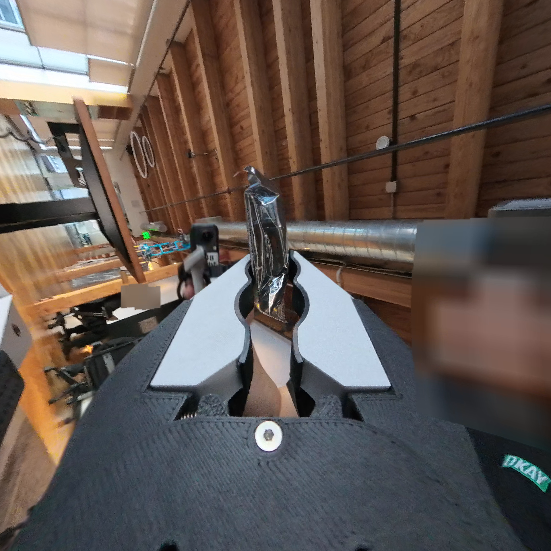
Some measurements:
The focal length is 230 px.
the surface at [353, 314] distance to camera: 0.09 m
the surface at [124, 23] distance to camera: 4.00 m
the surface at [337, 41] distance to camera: 2.27 m
